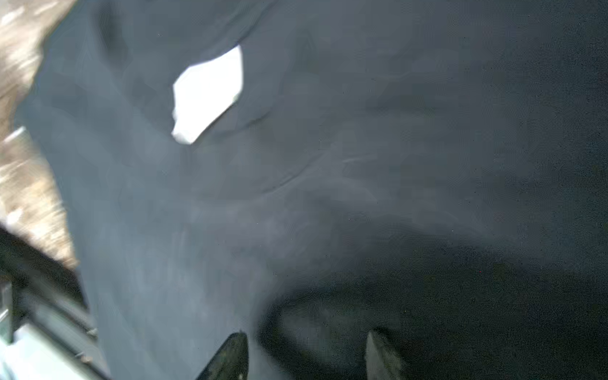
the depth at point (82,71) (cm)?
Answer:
Approx. 15.1 cm.
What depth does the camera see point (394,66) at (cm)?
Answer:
Approx. 8.2 cm.
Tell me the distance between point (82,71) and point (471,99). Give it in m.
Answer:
Approx. 0.204 m.
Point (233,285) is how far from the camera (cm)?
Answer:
Approx. 10.6 cm.
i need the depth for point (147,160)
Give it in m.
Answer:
Approx. 0.130 m.
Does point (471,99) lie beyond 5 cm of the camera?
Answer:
Yes.
